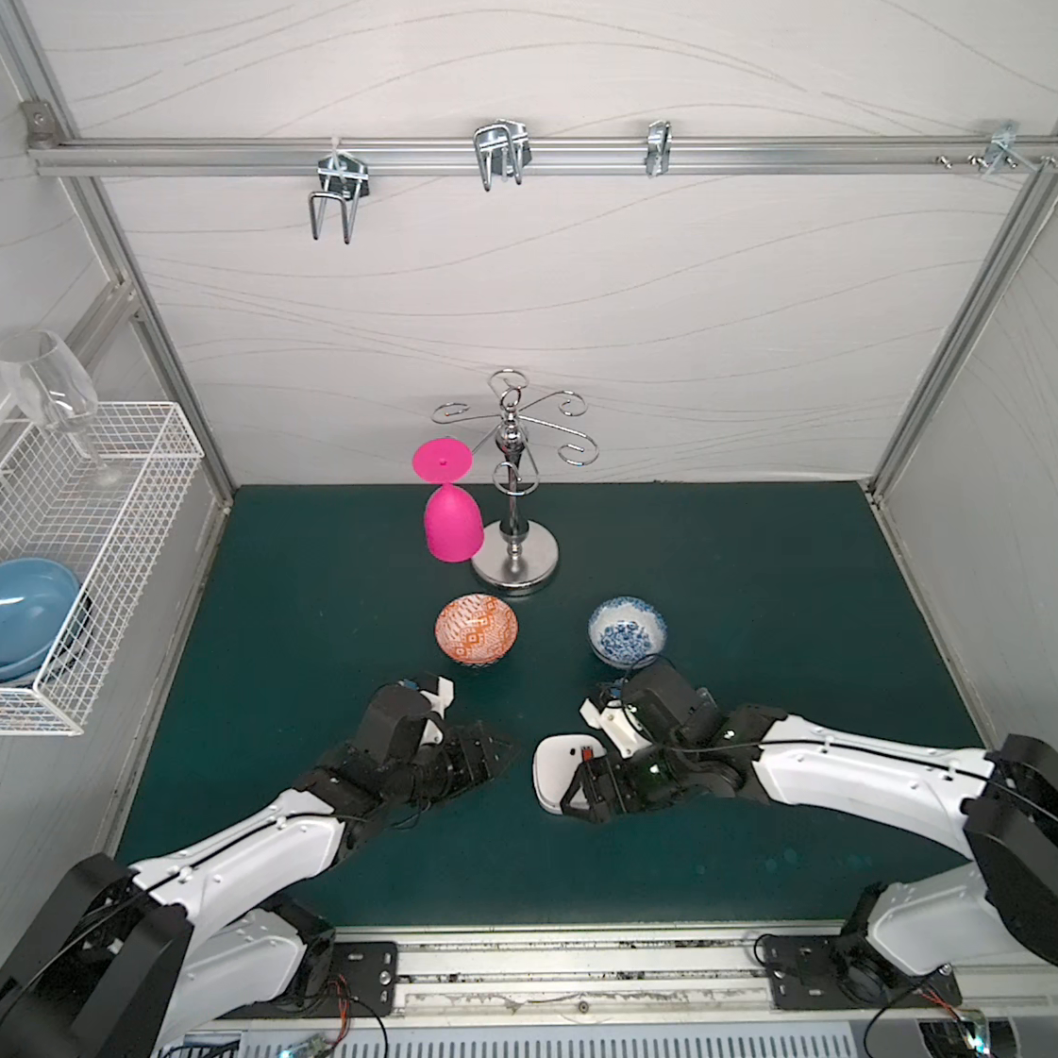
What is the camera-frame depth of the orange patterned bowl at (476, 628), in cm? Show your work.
Opposite edges: (476, 591), (476, 665)
True span ≈ 10.9 cm
Apparent span = 665 - 591 = 74 px
Focal length ≈ 690 px
Distance = focal length × true span / apparent span = 690 × 10.9 / 74 = 101.6 cm
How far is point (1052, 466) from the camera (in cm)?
87.7
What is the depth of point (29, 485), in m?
0.73
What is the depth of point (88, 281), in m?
0.88
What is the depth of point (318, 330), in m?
1.02
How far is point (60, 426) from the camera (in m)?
0.75
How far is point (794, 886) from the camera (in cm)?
82.9
